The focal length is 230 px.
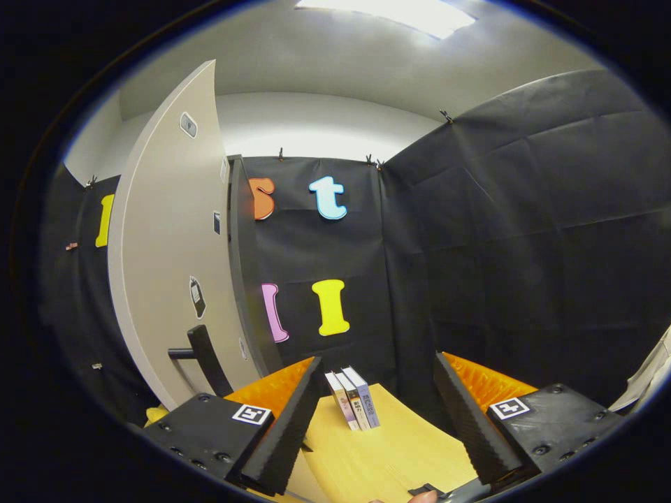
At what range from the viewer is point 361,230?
104.1 centimetres

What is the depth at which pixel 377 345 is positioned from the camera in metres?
0.941

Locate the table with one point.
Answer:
(373, 454)

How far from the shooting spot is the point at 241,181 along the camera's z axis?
0.437 metres

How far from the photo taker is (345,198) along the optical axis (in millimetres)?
1060

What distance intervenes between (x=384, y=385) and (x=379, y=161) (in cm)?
140.7

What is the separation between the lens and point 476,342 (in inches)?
21.99

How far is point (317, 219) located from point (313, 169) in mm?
311

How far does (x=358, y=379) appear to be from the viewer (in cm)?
49.2

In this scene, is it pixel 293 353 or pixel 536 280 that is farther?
pixel 293 353

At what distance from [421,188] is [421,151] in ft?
0.616

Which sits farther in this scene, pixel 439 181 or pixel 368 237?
pixel 368 237

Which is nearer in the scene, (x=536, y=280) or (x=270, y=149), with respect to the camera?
(x=536, y=280)

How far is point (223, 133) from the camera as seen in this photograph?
3.301ft

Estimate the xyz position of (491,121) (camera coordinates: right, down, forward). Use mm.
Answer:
(471, -493, 470)

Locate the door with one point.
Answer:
[163, 279]

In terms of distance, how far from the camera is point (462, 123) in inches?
22.84

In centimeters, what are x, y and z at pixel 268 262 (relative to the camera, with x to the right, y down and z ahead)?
(-27.9, 4.9, 89.0)

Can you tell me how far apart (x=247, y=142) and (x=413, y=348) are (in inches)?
57.74
